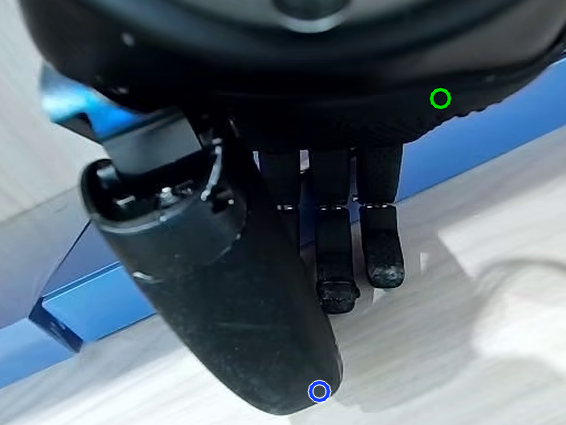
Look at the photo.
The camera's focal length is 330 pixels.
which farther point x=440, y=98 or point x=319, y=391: Point x=319, y=391.
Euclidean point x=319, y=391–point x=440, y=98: 0.075 m.
